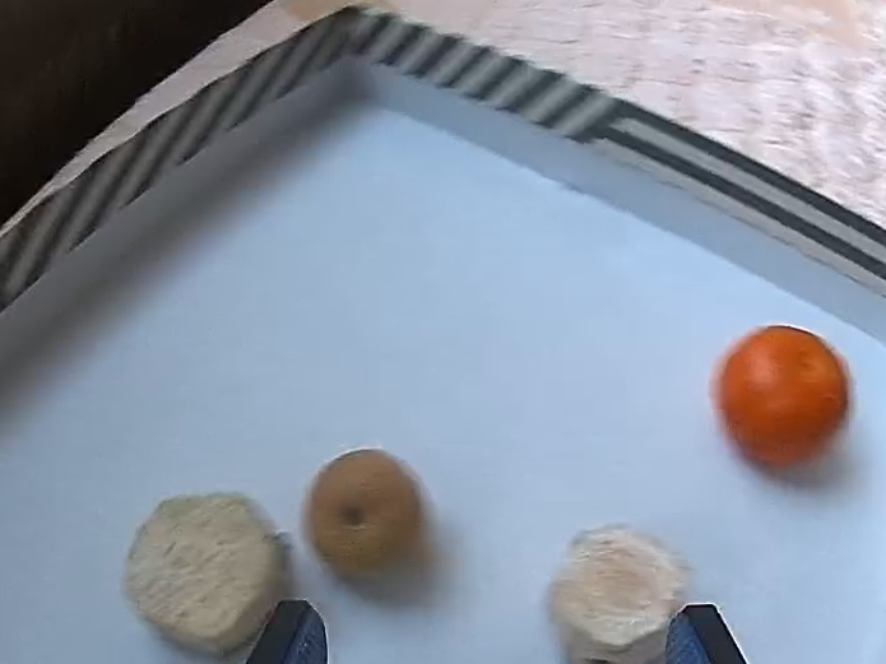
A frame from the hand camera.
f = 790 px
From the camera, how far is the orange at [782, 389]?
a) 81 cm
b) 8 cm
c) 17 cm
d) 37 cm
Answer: c) 17 cm
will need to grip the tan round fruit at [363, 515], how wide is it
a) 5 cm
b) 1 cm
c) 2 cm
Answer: c) 2 cm
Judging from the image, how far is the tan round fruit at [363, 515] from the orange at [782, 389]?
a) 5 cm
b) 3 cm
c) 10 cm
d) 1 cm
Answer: c) 10 cm
